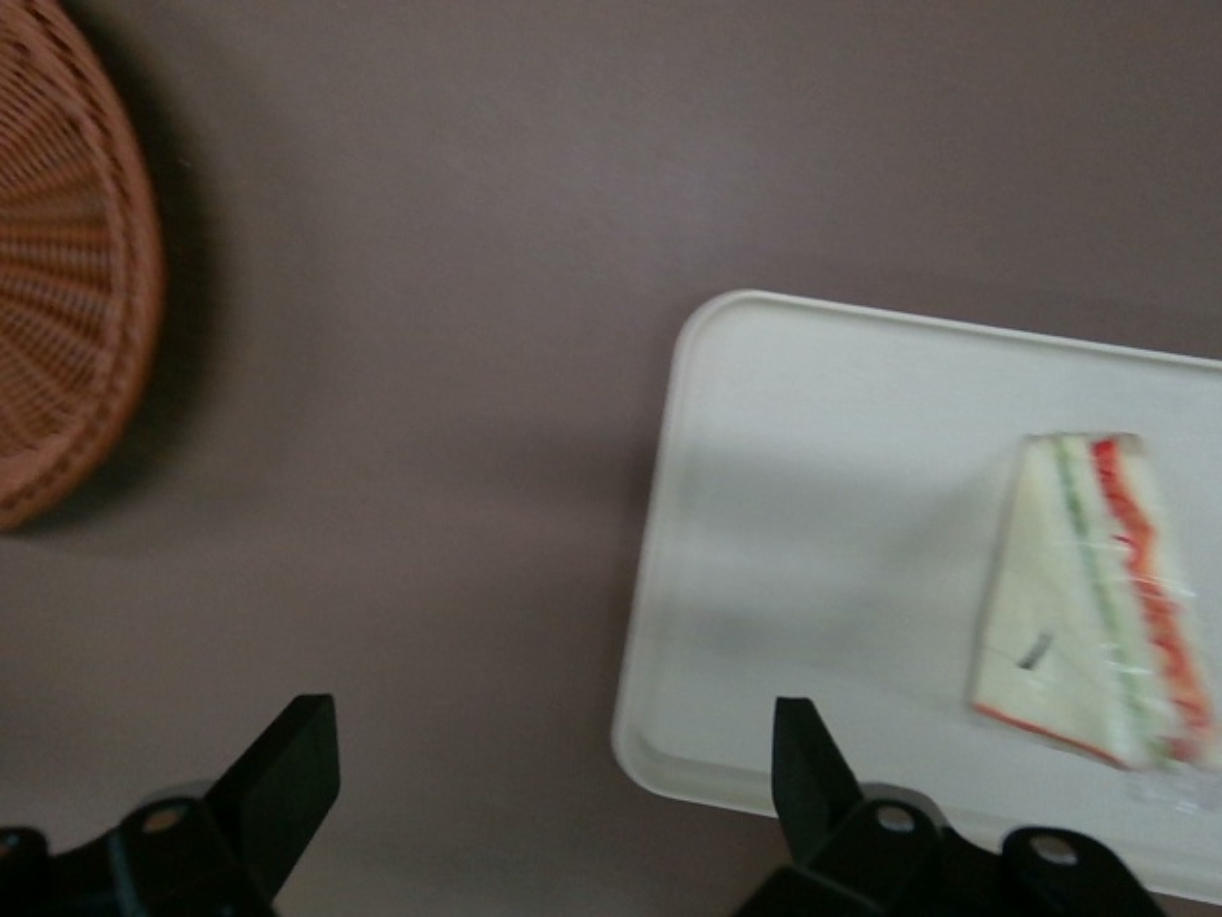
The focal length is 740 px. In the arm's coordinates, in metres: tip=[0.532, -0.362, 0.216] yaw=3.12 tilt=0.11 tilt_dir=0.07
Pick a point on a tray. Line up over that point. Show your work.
Tray: pixel (804, 535)
Where the gripper would land: (637, 497)
Error right in the image ≈ 0.082 m
Error up in the image ≈ -0.018 m
Image right, in the arm's axes = (cos(yaw), sin(yaw)) = (cos(3.12), sin(3.12)) = (-1.000, 0.022)
Image up, in the arm's axes = (-sin(yaw), cos(yaw)) = (-0.022, -1.000)
Move = error right * image right + error up * image up = 0.082 * (-1.000, 0.022) + (-0.018) * (-0.022, -1.000) = (-0.082, 0.020) m
New position = tip + move = (0.532, -0.362) + (-0.082, 0.020) = (0.450, -0.342) m
Length of the move = sqrt((-0.082)^2 + 0.020^2) = 0.084 m
Already lined up (within 0.02 m)? 0.084 >= 0.02, so no
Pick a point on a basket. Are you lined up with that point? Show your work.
Basket: pixel (58, 289)
Where the gripper would land: (637, 497)
Error right in the image ≈ -0.292 m
Error up in the image ≈ 0.106 m
Image right, in the arm's axes = (cos(yaw), sin(yaw)) = (cos(3.12), sin(3.12)) = (-1.000, 0.022)
Image up, in the arm's axes = (-sin(yaw), cos(yaw)) = (-0.022, -1.000)
Move = error right * image right + error up * image up = -0.292 * (-1.000, 0.022) + 0.106 * (-0.022, -1.000) = (0.290, -0.112) m
New position = tip + move = (0.532, -0.362) + (0.290, -0.112) = (0.822, -0.474) m
Length of the move = sqrt(0.290^2 + (-0.112)^2) = 0.311 m
Lined up (within 0.02 m)? 0.311 >= 0.02, so no
